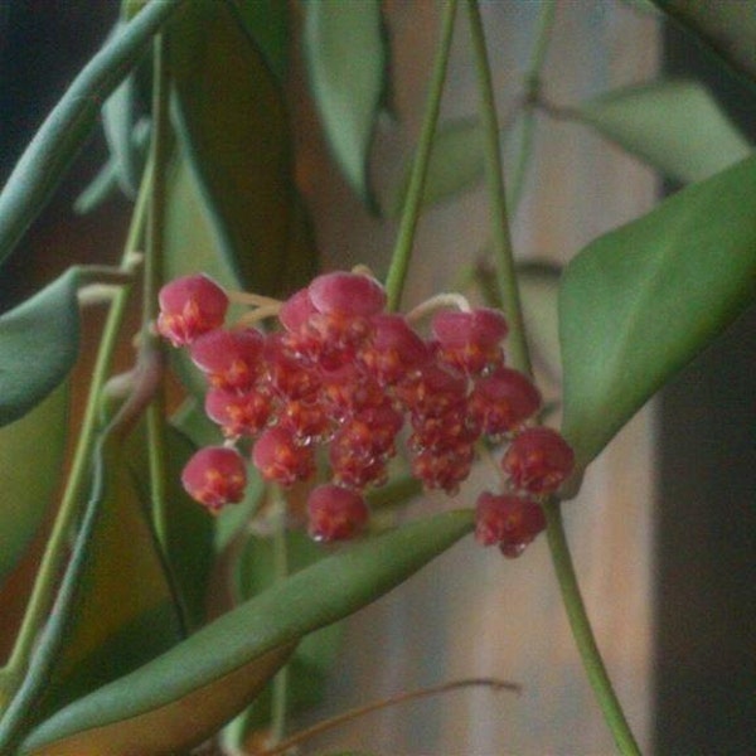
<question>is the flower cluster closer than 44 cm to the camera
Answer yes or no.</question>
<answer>Yes.</answer>
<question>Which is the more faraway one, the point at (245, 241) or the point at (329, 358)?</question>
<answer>The point at (245, 241).</answer>
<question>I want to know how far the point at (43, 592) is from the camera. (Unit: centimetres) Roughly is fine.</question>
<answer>About 21 cm.</answer>
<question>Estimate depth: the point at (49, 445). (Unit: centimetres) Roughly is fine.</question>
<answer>About 22 cm.</answer>
